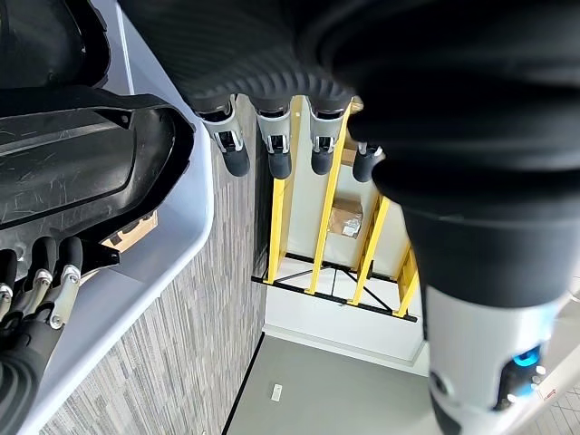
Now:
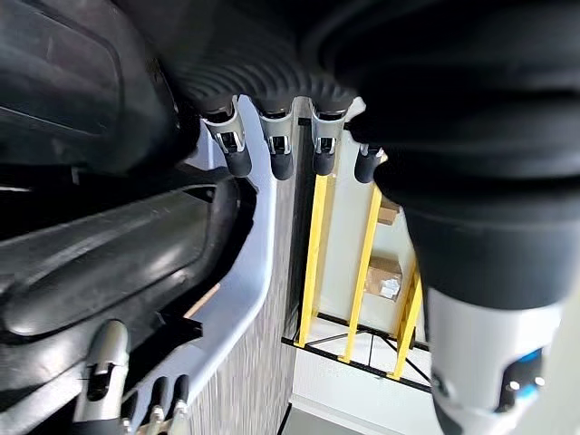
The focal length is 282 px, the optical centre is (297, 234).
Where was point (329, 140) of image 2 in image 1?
on the gripper
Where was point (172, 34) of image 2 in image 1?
on the gripper
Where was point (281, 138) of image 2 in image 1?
on the gripper
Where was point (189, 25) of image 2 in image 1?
on the gripper
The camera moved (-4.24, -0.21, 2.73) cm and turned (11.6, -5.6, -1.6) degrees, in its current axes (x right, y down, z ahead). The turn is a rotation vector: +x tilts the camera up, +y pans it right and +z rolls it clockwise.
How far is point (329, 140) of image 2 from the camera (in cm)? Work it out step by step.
In image 1: it moves with the camera, so can't triangulate
Depth by eye: about 16.0 cm
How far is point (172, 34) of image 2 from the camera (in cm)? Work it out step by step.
In image 1: it moves with the camera, so can't triangulate
Depth by eye: about 7.0 cm
